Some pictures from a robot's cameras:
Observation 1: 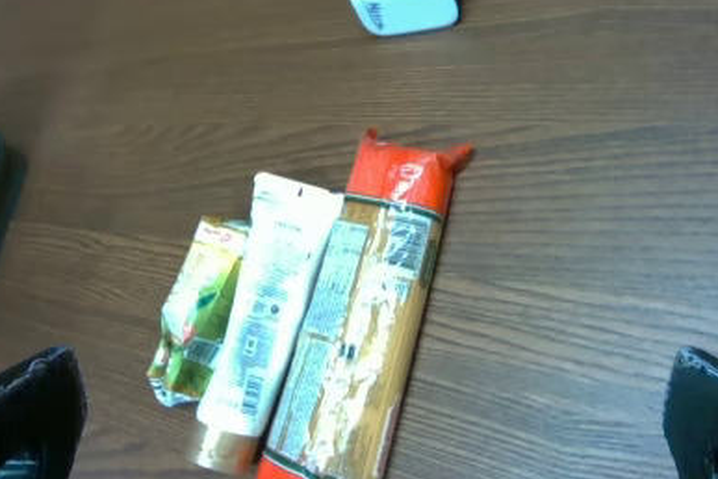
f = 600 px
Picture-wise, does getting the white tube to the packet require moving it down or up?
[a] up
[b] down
b
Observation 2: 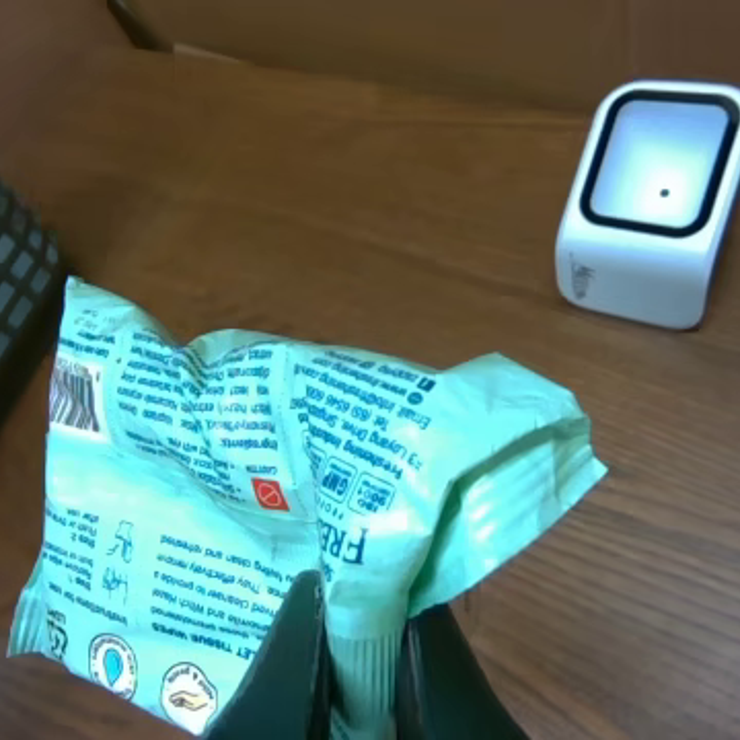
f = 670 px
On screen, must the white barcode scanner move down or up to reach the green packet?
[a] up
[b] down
b
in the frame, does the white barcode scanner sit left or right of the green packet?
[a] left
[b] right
b
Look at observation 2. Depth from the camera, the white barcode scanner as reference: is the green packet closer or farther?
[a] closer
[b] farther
a
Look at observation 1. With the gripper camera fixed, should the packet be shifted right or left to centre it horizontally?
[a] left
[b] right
b
